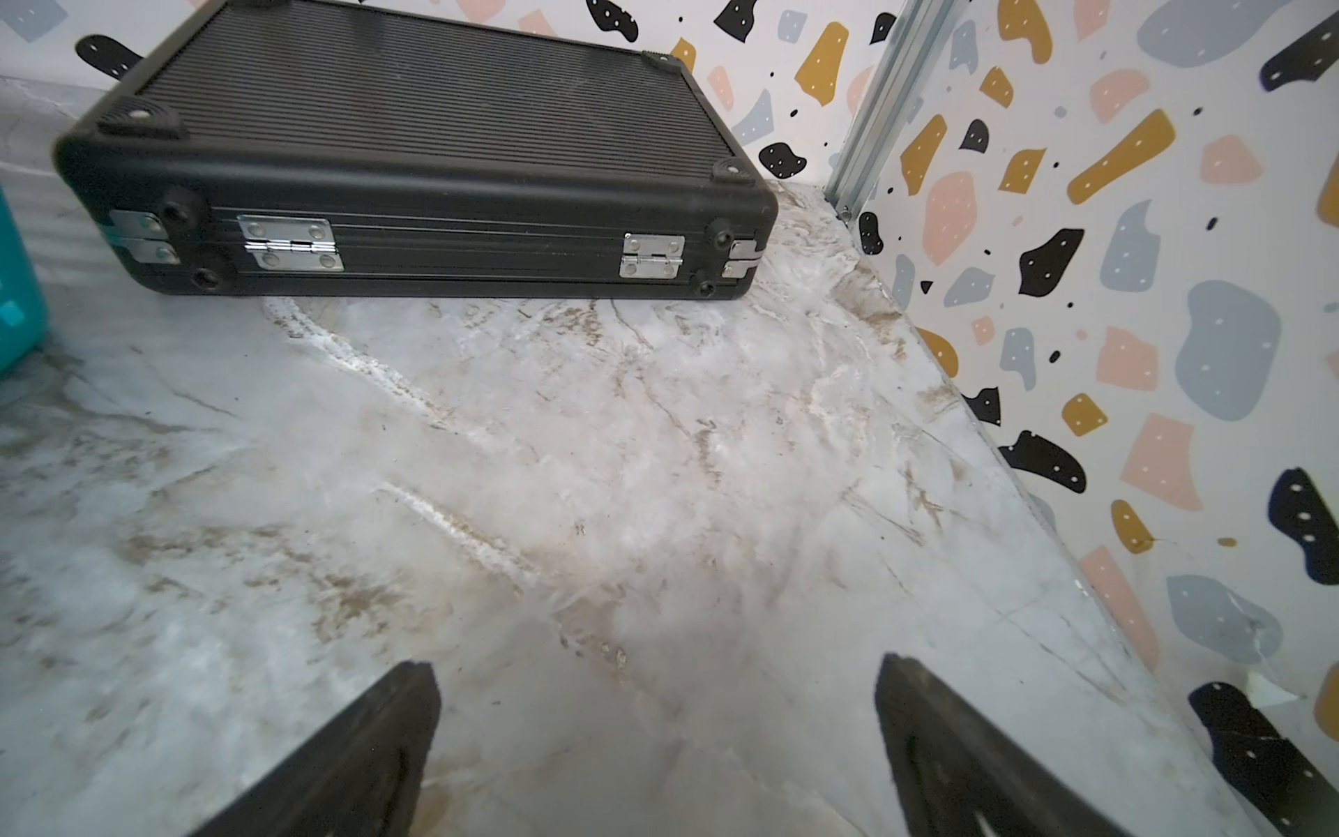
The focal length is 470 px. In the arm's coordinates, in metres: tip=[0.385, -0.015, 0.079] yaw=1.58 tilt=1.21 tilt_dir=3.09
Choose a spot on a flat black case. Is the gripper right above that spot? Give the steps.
Flat black case: at (434, 145)
Where the gripper would land: (624, 748)
Gap right in the image: about -0.109 m
Gap up in the image: about 0.202 m
Image right, in the arm's axes = (cos(yaw), sin(yaw)) = (cos(1.58), sin(1.58)) = (-0.009, 1.000)
Image up, in the arm's axes = (-sin(yaw), cos(yaw)) = (-1.000, -0.009)
Move = gap right * image right + gap up * image up = -0.109 * (-0.009, 1.000) + 0.202 * (-1.000, -0.009) = (-0.201, -0.111) m
New position = tip + move = (0.385, -0.015) + (-0.201, -0.111) = (0.184, -0.126) m
Length of the move = sqrt((-0.201)^2 + (-0.111)^2) = 0.230 m
Lined up (within 0.02 m)? 0.230 >= 0.02, so no
